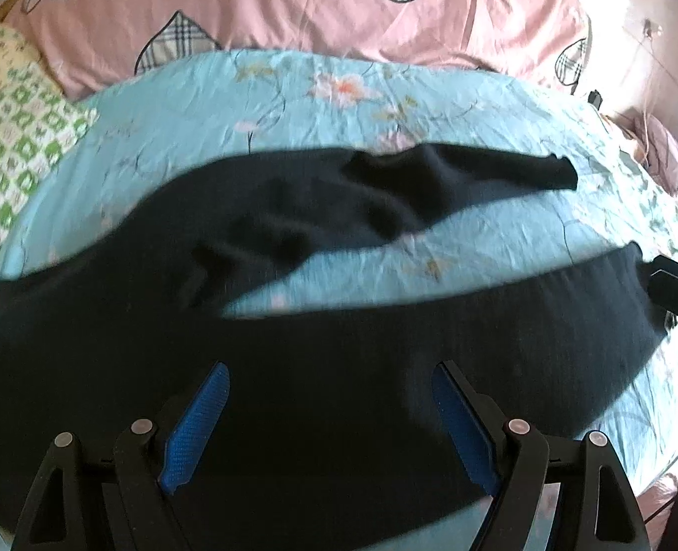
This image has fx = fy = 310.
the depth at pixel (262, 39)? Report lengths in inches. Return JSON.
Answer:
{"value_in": 16.1}
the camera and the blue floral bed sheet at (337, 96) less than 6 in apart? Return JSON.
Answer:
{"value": false}
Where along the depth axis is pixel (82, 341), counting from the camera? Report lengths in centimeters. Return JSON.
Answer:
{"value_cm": 15.2}
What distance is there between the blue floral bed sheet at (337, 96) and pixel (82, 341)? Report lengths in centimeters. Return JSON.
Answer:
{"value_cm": 43.0}
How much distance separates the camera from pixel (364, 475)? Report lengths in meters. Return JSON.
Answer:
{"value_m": 0.134}
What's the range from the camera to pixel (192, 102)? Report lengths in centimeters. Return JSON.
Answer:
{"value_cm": 37.3}
